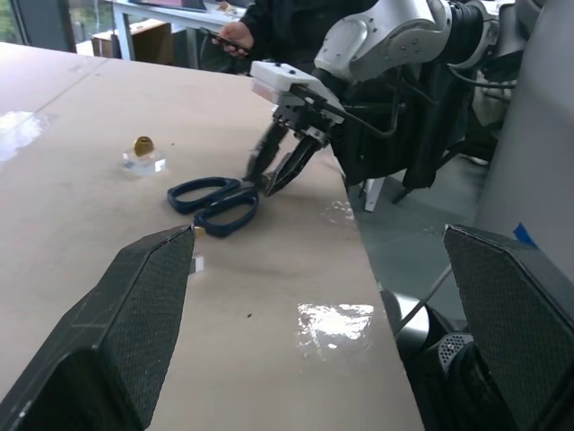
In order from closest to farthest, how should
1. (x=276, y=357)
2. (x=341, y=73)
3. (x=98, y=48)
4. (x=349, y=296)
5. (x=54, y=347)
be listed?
(x=54, y=347) → (x=276, y=357) → (x=349, y=296) → (x=341, y=73) → (x=98, y=48)

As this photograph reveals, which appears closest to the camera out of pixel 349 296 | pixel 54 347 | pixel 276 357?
pixel 54 347

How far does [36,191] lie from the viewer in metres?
0.302

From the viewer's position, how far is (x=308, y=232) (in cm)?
31.4

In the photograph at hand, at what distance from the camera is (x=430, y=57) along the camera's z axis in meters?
0.338

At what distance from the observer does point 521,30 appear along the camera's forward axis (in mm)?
327

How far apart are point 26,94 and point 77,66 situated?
14.2cm

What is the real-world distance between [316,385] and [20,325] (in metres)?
0.176

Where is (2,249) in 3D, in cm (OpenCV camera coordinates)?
(-20.2, 2.3, 24.6)

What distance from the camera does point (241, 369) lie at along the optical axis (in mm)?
204

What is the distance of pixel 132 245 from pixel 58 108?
18.01 inches

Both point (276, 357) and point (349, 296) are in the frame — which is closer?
point (276, 357)

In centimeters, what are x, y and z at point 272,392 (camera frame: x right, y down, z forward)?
(-0.9, 9.8, 19.6)

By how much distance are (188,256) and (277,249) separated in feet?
0.638

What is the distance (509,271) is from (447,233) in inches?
1.25

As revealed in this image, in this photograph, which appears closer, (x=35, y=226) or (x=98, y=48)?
(x=35, y=226)

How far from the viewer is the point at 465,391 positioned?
0.999 ft

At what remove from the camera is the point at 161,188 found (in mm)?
336

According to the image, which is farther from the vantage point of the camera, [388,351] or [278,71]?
[278,71]

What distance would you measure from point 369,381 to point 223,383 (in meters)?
0.086

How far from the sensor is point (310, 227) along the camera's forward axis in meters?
0.320

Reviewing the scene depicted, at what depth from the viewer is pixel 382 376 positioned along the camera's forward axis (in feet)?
0.704

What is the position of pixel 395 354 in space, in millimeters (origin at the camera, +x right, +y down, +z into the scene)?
(70, 90, 229)
